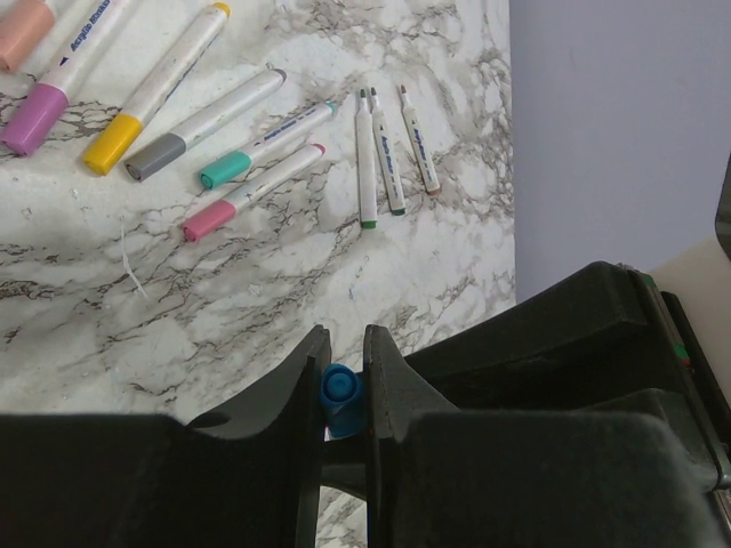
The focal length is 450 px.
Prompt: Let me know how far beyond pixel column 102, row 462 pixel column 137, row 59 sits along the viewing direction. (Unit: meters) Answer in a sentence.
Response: With pixel column 102, row 462 set to zero depth, pixel column 137, row 59 sits at 0.193 m.

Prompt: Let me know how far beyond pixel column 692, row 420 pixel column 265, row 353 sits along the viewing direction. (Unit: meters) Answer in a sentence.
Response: With pixel column 692, row 420 set to zero depth, pixel column 265, row 353 sits at 0.198 m.

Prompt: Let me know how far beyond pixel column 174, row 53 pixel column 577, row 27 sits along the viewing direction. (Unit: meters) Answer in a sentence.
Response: With pixel column 174, row 53 set to zero depth, pixel column 577, row 27 sits at 0.369 m.

